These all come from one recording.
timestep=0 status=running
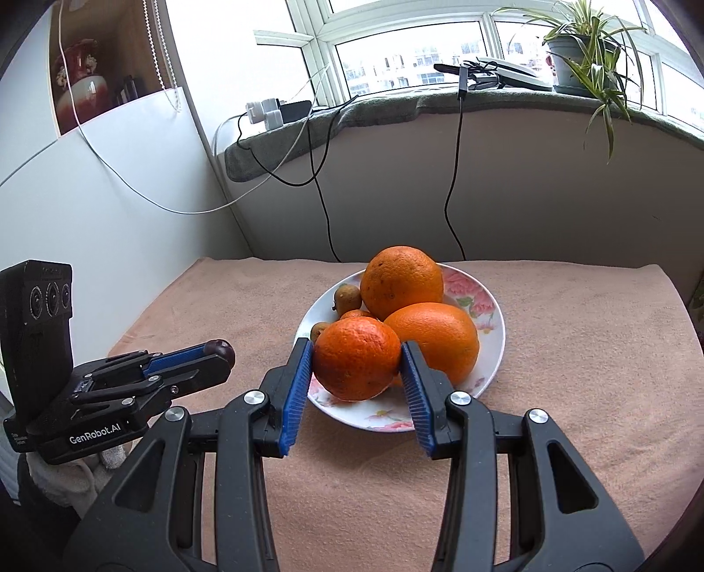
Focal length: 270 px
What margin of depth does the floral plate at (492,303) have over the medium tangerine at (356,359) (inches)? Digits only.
4.0
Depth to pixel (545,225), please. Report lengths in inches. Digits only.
13.9
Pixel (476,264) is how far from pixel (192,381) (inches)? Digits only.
11.8
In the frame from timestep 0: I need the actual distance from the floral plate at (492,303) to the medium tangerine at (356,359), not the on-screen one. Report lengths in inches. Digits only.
6.1
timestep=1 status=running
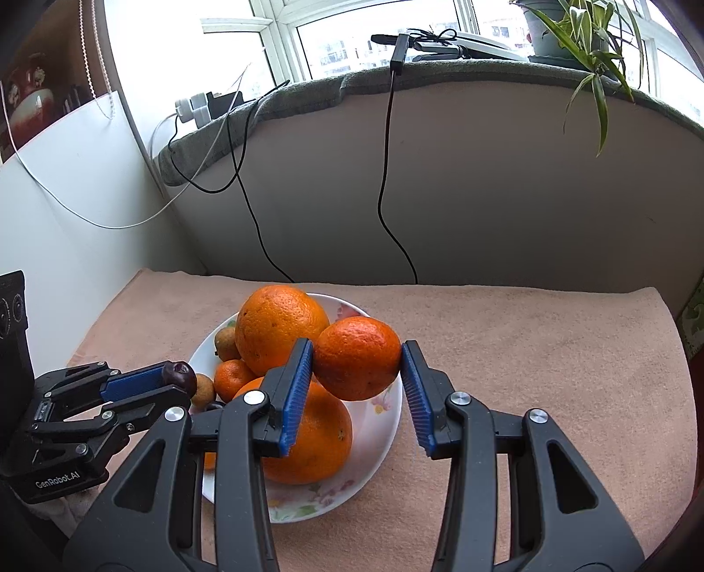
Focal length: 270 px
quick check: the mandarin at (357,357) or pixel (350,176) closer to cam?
mandarin at (357,357)
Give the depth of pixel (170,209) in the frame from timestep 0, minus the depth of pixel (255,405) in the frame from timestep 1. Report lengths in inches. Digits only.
14.7
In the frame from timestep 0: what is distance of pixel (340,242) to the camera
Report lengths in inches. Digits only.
20.6
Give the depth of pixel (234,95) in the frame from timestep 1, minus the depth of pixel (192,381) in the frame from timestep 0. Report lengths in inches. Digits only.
9.4
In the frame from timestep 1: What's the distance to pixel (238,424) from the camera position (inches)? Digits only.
2.5
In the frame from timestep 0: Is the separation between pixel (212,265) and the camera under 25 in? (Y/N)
Y
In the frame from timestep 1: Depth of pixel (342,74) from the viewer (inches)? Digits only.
10.0
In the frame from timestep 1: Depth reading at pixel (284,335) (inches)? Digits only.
6.1
